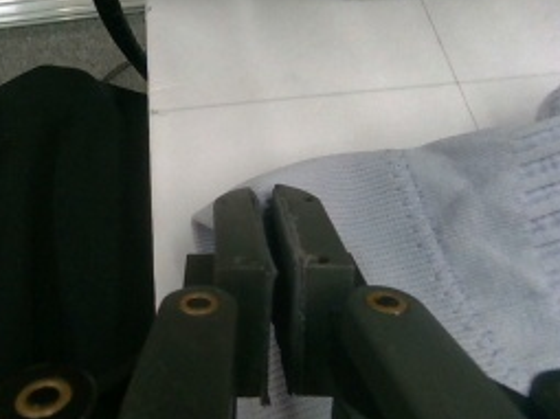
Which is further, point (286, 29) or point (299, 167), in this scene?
point (286, 29)

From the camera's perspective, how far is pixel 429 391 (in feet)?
0.18

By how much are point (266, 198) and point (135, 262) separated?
10.6 cm

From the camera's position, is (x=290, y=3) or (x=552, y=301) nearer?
(x=552, y=301)

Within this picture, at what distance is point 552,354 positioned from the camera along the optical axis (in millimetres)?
112

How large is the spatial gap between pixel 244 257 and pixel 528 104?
0.445 ft

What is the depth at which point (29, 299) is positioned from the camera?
0.20 metres

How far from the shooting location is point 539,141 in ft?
0.49

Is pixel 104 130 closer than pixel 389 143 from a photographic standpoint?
No

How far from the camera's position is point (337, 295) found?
7.8 cm

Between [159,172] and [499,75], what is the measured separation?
124 millimetres

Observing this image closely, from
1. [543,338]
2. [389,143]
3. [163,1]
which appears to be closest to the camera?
[543,338]

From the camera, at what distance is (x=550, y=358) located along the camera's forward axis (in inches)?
4.40

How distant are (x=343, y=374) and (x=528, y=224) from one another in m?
0.08

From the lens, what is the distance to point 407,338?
65mm

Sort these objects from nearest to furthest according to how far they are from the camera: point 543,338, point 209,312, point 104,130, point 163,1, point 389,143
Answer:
point 209,312
point 543,338
point 389,143
point 163,1
point 104,130

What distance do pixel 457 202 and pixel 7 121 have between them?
213 millimetres

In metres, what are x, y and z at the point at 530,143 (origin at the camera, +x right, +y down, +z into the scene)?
(0.072, -0.019, 0.149)

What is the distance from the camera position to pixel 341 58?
17.7 cm

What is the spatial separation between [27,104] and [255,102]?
144 mm

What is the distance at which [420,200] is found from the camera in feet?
0.46

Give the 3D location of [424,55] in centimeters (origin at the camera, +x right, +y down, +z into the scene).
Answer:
(5.2, -5.6, 17.9)

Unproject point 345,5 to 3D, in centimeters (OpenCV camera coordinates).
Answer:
(2.5, -8.0, 18.8)
